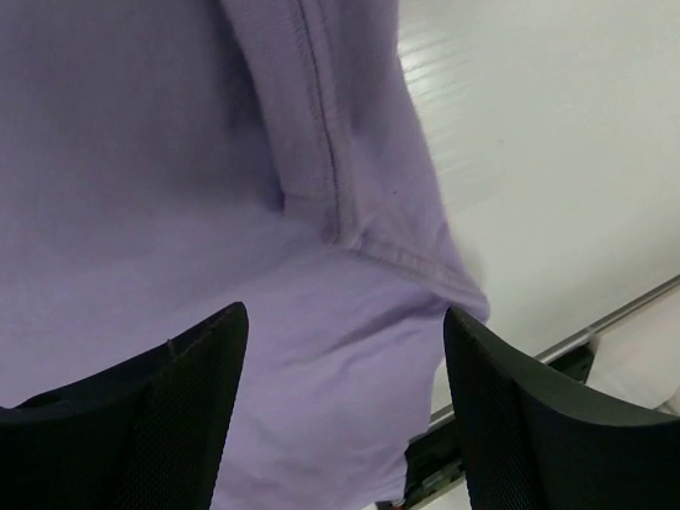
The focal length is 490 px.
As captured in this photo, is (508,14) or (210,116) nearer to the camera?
(210,116)

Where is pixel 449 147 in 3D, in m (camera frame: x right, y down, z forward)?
(0.044, -0.043, 0.192)

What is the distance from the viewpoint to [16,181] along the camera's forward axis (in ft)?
0.441

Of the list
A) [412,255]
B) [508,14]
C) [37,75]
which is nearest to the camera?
[37,75]

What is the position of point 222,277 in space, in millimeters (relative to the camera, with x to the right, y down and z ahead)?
(-44, 9, 183)

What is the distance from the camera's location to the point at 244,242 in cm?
17.8

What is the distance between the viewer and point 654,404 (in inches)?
22.20

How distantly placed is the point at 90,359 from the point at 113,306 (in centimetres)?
2.6

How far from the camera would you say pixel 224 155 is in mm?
155

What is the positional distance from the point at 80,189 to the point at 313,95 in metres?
0.074

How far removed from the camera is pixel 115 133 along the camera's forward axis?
0.138 metres

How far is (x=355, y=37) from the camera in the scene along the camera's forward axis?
14.7 centimetres

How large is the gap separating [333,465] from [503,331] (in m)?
0.135

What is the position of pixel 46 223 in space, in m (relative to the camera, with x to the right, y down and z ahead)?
(-0.086, -0.009, 0.144)

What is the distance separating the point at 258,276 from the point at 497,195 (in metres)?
0.115

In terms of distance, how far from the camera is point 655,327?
401 millimetres

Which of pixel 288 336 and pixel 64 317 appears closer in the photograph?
pixel 64 317

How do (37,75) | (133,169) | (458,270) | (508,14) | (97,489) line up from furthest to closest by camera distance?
(458,270) → (508,14) → (133,169) → (37,75) → (97,489)

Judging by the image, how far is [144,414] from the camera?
3.29 inches

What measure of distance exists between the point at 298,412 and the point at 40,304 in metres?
0.139

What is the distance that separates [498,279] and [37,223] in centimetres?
21.3

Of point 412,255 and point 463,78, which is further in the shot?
point 412,255

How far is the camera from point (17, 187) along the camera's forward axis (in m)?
0.136
